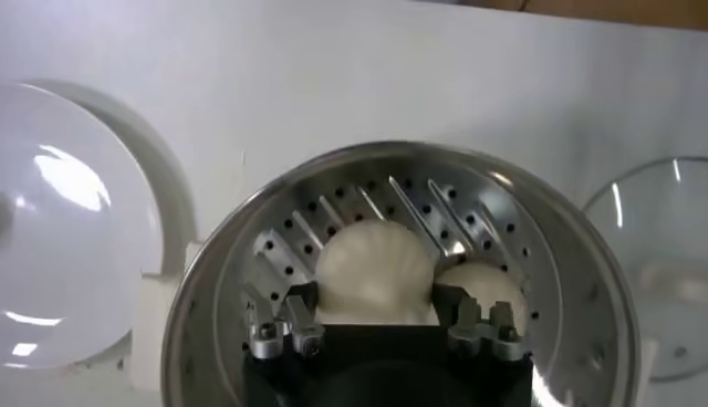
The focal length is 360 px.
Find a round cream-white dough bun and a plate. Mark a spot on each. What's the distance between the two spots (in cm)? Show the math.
Round cream-white dough bun: pixel (485, 281), depth ≈ 26.9 cm
Plate: pixel (80, 215), depth ≈ 41.1 cm
Gap across the image ≈ 41.5 cm
Depth gap = 41.1 - 26.9 = 14.2 cm
Total distance = √(gap across the image² + depth gap²) = √(41.5² + 14.2²) = 43.9 cm
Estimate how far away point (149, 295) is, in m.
0.230
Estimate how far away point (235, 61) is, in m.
0.393
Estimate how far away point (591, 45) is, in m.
0.406
